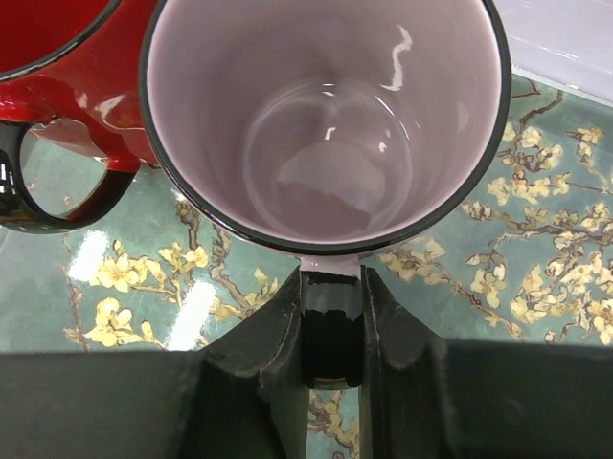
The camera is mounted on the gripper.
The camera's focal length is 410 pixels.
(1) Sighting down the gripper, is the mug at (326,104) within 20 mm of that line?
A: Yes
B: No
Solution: B
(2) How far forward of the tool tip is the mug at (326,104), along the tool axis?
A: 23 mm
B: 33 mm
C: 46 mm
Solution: C
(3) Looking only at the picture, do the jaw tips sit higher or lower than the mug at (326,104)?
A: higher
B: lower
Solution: B
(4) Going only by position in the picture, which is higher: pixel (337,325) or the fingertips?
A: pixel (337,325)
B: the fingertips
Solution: B
